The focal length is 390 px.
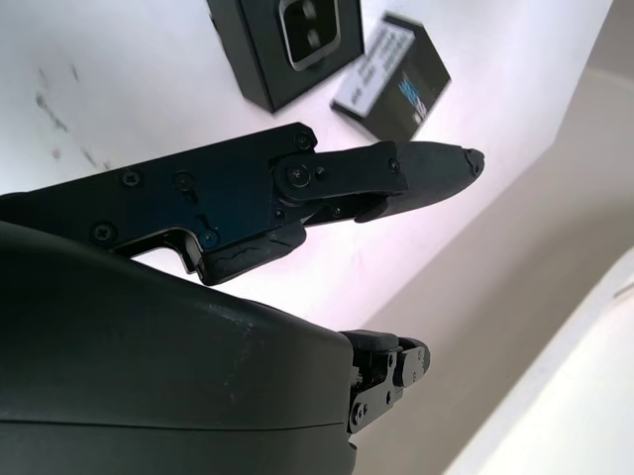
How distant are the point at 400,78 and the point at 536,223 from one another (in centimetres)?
47.2

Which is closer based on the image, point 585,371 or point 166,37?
point 166,37

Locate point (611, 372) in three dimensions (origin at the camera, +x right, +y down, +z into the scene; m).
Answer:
(0.453, 0.212, 0.609)

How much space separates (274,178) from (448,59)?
0.40 m

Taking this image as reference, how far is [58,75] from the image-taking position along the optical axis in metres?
0.20

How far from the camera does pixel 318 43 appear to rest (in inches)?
9.70

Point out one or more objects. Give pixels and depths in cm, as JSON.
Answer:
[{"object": "lid", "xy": [391, 83], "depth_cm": 32.1}, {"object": "box", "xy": [296, 39], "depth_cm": 23.4}]

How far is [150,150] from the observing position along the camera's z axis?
0.25 meters

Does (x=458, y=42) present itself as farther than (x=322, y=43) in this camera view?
Yes

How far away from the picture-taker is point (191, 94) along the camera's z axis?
248 mm

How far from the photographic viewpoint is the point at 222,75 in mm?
255

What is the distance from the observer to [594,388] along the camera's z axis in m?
0.59

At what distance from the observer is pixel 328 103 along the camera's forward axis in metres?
0.33

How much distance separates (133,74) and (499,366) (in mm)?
587

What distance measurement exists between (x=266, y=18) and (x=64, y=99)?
118 mm

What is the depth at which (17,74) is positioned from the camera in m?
0.19

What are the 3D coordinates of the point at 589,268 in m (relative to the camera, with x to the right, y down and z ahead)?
(0.430, 0.049, 0.628)
